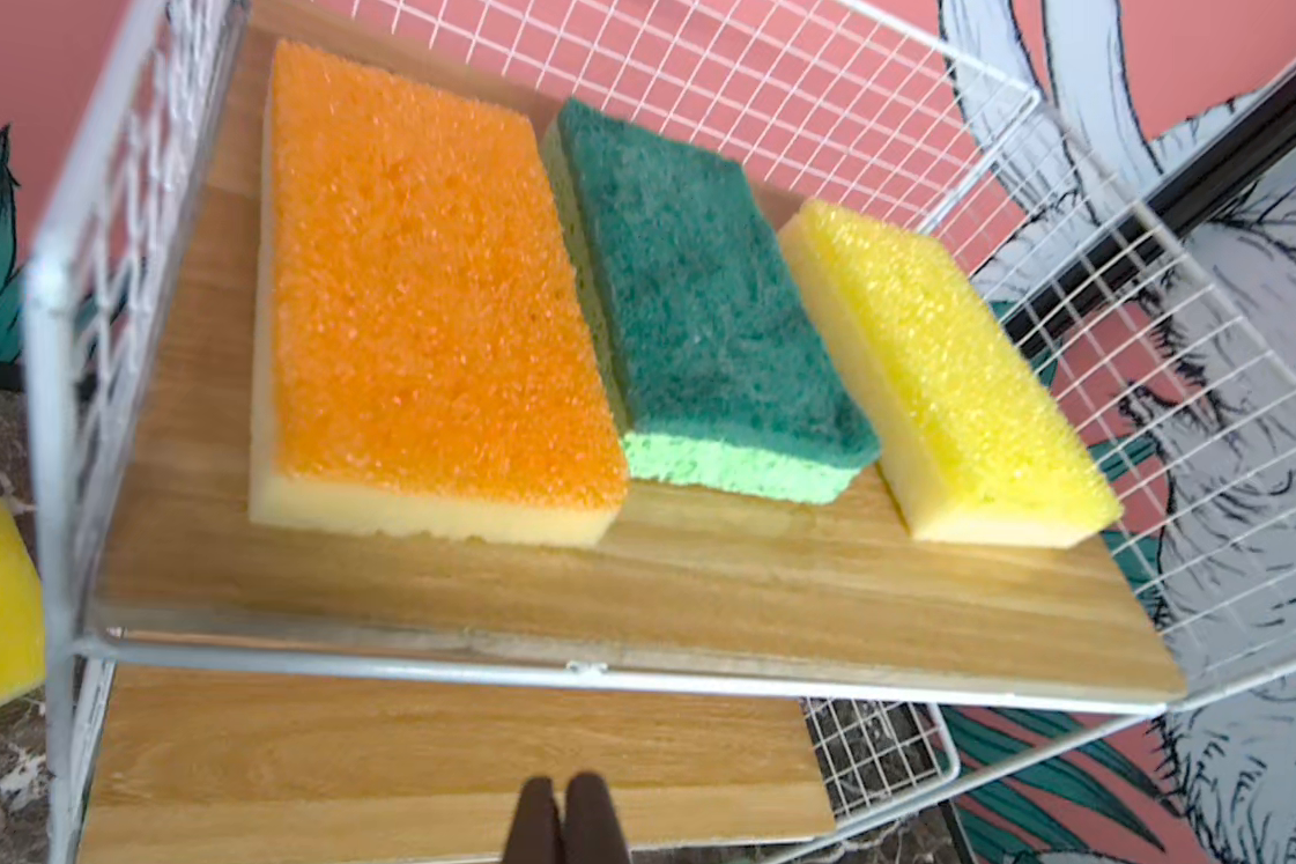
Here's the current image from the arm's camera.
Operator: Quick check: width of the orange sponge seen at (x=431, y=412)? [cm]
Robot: 6.7 centimeters
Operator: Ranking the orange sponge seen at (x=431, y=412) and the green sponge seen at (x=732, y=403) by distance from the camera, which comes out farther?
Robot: the green sponge
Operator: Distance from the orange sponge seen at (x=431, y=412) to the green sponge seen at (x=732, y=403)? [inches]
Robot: 2.9 inches
